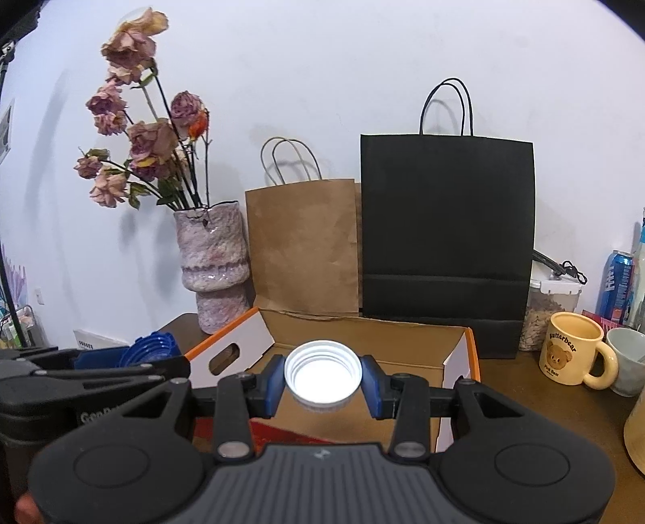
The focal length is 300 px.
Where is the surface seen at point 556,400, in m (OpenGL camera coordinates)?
(0.314, -0.146, -0.293)

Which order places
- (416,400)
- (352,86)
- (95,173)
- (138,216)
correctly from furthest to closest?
(138,216) > (95,173) > (352,86) > (416,400)

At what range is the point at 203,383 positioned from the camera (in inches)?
13.81

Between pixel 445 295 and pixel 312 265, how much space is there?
21.9 cm

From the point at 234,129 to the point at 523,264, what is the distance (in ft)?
1.871

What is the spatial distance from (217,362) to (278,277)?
0.646ft

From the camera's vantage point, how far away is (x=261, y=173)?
0.537 m

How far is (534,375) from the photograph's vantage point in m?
0.351

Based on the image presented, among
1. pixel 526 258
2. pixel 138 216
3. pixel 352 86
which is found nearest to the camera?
pixel 526 258

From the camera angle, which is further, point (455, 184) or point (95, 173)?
point (95, 173)

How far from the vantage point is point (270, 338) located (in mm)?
495

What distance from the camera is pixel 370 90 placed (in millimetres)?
433

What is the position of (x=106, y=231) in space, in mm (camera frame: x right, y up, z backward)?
(-645, 180, -710)

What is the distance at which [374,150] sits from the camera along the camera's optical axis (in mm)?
378

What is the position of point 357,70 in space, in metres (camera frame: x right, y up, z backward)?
(0.061, 0.395, -0.424)

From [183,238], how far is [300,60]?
40.0cm

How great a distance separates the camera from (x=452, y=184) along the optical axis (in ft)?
1.185

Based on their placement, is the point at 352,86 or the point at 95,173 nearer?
the point at 352,86

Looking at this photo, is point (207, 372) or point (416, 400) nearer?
point (416, 400)

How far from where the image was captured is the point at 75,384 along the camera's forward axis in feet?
0.289

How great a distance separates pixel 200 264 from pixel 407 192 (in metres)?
0.354

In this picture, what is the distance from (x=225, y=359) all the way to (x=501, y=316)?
0.411 m

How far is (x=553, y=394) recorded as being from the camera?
11.96 inches
